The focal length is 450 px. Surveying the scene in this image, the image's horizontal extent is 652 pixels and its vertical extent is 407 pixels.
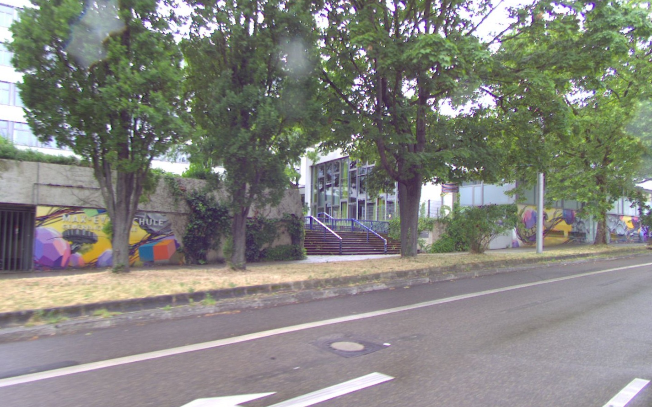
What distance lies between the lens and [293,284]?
33.4 ft

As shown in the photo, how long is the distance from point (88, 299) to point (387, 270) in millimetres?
7918

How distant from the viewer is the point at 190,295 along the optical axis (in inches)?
325

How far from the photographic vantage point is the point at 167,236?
1847 cm

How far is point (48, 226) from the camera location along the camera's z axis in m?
15.7

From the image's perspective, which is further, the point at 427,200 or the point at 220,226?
the point at 427,200

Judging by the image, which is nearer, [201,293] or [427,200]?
[201,293]

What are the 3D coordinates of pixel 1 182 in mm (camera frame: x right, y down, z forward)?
(-11440, -739, 14960)

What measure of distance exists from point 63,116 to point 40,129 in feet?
3.33

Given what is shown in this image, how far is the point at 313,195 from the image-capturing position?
170ft

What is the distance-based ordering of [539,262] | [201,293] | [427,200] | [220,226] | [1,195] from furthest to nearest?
[427,200] > [220,226] > [539,262] > [1,195] > [201,293]

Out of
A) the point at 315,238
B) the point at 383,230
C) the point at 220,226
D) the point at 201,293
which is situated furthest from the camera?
the point at 383,230

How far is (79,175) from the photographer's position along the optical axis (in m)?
16.6

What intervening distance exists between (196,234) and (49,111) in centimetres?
920

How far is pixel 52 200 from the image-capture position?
15853 millimetres

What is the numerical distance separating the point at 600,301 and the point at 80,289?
1053 centimetres

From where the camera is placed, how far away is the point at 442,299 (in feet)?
32.3

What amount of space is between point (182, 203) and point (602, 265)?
17.2 metres

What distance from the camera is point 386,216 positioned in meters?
34.0

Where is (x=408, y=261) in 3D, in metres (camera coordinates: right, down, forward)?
(2.73, 1.89, 15.62)

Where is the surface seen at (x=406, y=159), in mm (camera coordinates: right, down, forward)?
(2713, -1454, 16113)

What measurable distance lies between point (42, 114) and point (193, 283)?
567 cm
